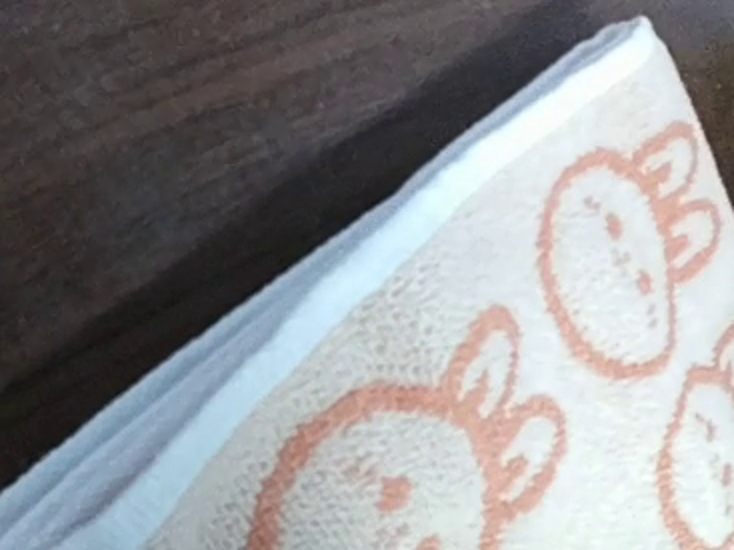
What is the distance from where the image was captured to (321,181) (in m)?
0.12

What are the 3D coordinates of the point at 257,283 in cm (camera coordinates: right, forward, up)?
(-1.7, 10.6, -0.1)

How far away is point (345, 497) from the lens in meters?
0.09

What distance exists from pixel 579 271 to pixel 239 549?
0.08m

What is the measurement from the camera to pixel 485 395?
0.11 meters

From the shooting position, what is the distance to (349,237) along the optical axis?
0.11m

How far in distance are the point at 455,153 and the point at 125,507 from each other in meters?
0.08

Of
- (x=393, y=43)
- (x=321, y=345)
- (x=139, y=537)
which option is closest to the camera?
(x=139, y=537)

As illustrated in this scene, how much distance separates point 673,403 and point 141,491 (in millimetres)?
118

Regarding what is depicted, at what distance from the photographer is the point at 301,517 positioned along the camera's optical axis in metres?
0.09

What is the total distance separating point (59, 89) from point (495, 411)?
8.8 centimetres

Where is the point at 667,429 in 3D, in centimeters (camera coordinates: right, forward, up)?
(6.8, 13.9, -3.3)

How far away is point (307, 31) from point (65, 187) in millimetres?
52

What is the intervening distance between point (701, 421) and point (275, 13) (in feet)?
0.42

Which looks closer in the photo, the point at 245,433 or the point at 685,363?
the point at 245,433

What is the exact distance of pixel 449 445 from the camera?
4.15 inches

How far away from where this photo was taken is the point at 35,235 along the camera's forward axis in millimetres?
88

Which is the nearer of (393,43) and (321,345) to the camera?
(321,345)

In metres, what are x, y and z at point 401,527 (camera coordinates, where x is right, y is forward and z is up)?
(0.006, 0.099, -0.039)

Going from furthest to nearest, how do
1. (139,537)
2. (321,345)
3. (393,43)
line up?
1. (393,43)
2. (321,345)
3. (139,537)

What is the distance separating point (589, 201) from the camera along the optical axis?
131 mm

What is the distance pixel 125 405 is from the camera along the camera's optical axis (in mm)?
87
